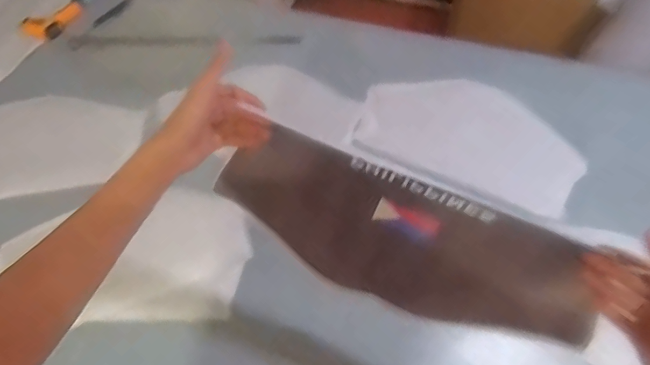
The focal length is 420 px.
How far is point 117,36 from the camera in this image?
1.239 meters

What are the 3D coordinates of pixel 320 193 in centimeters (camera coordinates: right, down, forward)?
(-0.6, 1.5, 53.9)

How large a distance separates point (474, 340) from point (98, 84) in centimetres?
117.2

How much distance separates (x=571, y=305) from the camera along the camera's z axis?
18.36 inches

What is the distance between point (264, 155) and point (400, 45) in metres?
0.763

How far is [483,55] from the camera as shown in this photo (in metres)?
1.114

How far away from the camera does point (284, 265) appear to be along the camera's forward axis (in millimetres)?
735

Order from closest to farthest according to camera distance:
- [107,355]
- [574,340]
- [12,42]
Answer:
1. [574,340]
2. [107,355]
3. [12,42]

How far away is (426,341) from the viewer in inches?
28.62

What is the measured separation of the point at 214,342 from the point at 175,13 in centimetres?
102.4

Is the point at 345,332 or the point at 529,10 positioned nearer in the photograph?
the point at 345,332

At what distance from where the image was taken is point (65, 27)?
1.181m

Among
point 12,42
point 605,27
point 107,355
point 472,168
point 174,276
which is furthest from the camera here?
point 605,27

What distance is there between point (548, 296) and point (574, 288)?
1.18 inches

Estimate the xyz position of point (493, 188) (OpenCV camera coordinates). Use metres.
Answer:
(0.395, 0.014, 0.991)

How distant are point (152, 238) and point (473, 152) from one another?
756 millimetres

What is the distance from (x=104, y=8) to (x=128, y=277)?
88.7 centimetres

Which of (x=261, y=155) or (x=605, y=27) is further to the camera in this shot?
(x=605, y=27)

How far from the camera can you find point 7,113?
1060 millimetres

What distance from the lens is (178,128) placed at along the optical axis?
408mm

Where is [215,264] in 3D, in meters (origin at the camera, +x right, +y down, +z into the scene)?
(-0.209, 0.156, 0.795)

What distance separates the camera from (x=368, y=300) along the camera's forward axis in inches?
28.44
